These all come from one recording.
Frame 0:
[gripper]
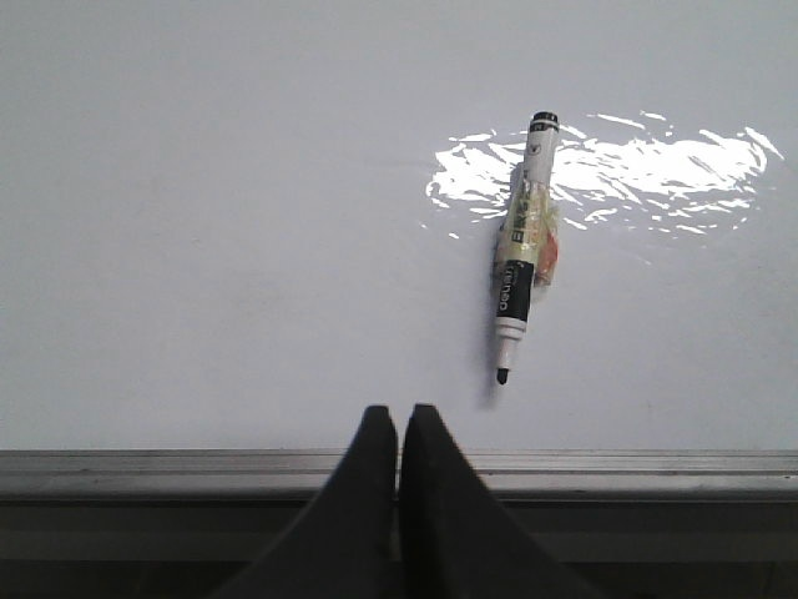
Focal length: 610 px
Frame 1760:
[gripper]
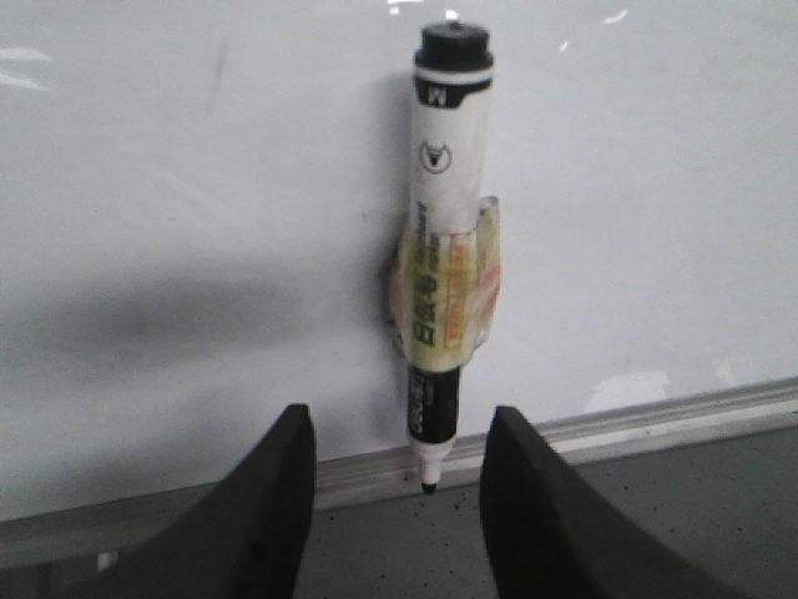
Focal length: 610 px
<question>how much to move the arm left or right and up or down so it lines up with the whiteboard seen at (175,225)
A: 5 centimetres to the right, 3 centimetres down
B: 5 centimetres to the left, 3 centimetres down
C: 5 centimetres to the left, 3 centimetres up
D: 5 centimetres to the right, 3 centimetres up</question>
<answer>C</answer>
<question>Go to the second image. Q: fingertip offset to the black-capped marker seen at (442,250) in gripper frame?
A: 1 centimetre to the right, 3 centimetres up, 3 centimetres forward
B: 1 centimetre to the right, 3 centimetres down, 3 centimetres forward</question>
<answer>A</answer>
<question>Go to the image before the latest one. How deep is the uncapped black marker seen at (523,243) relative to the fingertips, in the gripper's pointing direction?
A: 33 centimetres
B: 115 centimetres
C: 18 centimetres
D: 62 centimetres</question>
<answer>C</answer>
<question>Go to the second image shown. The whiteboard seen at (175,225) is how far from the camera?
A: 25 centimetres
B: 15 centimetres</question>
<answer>B</answer>
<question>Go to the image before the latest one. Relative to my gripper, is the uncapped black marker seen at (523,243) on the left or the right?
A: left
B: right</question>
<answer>B</answer>
